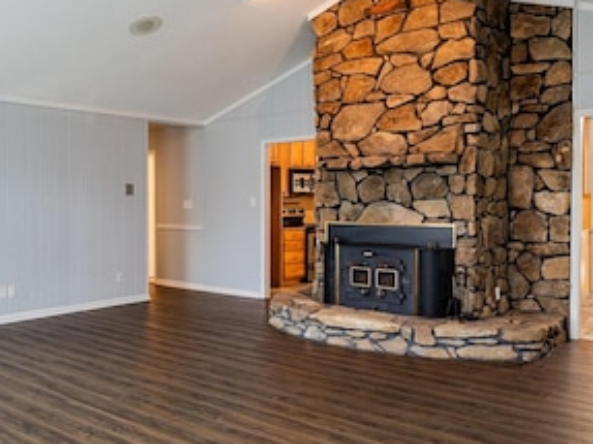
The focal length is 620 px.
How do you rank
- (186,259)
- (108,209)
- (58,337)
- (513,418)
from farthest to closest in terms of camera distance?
(186,259) > (108,209) > (58,337) > (513,418)

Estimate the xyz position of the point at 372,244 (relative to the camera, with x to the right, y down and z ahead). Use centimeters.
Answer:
(69, 22, 627)

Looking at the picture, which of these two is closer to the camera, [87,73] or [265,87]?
[87,73]

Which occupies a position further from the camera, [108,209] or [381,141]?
[108,209]

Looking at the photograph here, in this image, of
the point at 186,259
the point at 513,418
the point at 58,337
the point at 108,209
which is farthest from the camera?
the point at 186,259

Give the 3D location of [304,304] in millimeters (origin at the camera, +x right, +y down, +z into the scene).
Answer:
(46, 828, 6398)

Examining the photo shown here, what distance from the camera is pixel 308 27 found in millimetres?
7211

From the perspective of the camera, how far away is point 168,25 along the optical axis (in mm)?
5929

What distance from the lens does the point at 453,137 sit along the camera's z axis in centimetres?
595

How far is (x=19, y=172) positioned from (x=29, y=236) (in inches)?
29.2

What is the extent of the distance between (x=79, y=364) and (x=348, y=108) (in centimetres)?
366

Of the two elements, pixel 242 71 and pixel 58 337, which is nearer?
pixel 58 337

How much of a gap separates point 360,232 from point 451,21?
2.14 meters

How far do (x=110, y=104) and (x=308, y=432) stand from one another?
510 cm

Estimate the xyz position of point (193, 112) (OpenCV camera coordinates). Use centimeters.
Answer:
(-145, -152, 851)

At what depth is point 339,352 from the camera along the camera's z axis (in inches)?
224

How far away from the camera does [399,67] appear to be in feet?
20.5

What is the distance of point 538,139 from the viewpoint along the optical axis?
664 centimetres

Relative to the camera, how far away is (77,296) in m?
7.27

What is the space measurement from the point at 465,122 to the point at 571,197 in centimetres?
140

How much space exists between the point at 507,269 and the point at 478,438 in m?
3.28

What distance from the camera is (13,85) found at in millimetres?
6146

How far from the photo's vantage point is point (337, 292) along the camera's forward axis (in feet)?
21.4
